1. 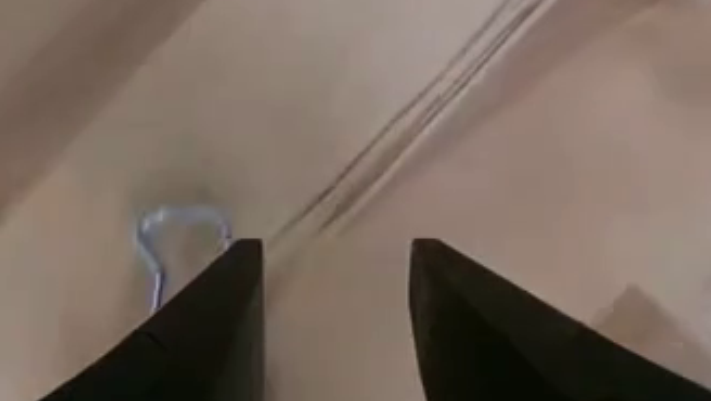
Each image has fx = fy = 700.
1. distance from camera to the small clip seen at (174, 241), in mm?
114 millimeters
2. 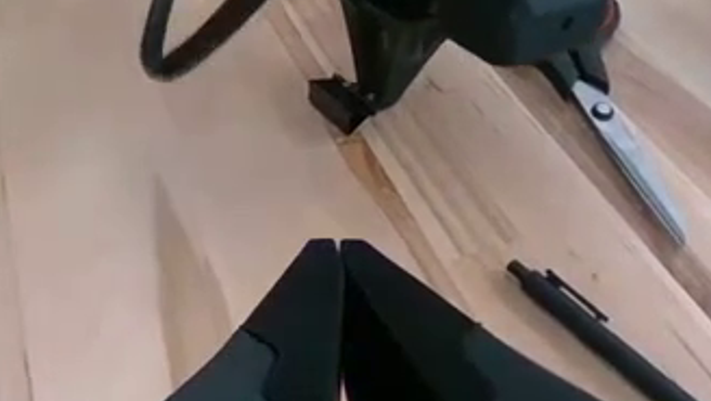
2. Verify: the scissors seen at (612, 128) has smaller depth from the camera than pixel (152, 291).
nope
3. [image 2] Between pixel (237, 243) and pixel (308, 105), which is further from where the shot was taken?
pixel (308, 105)
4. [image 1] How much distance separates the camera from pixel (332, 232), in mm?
118 millimeters
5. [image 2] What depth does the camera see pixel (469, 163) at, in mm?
348 millimeters
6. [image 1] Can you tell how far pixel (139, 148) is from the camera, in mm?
112 millimeters
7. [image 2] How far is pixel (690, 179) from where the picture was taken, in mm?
349 millimeters
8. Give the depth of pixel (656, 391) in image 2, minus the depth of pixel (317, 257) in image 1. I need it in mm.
159 millimeters
